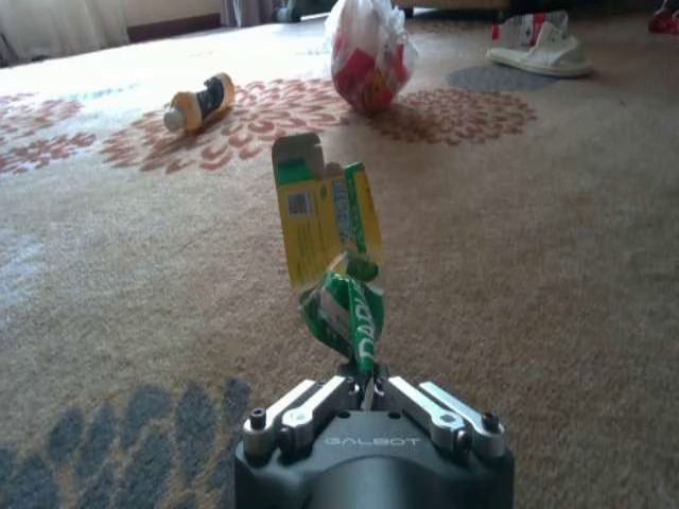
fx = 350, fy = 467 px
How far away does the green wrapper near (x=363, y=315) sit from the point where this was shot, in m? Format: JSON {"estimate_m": 0.18}
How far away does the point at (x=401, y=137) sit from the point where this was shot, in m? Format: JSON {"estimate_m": 0.56}
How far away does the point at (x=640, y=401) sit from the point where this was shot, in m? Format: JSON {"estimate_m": 0.20}
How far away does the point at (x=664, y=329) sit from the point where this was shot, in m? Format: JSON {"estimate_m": 0.23}
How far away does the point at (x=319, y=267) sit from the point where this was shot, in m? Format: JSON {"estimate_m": 0.24}
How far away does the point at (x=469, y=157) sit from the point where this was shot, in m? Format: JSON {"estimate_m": 0.48}
